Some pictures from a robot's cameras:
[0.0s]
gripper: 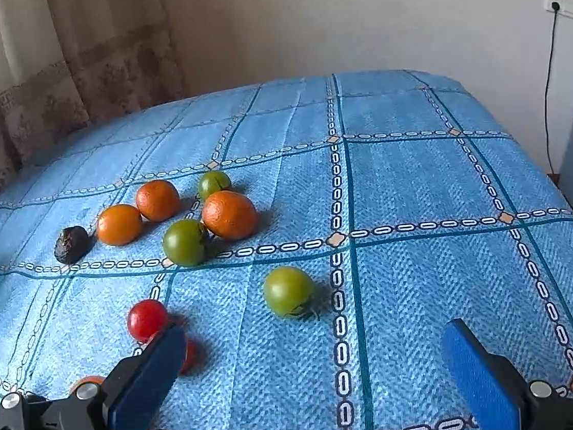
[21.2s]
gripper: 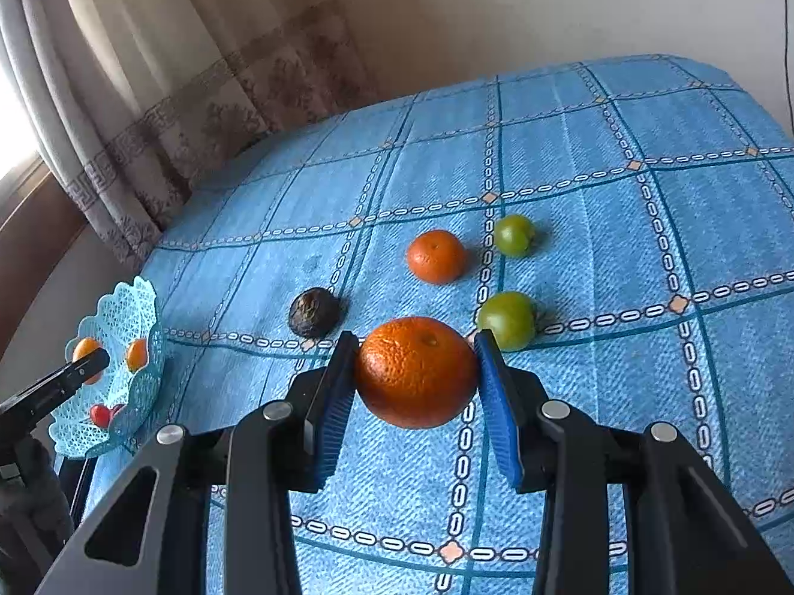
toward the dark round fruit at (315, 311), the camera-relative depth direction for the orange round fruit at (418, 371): farther
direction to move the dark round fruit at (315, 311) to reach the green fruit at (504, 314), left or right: right
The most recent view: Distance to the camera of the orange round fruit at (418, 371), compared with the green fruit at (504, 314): closer.
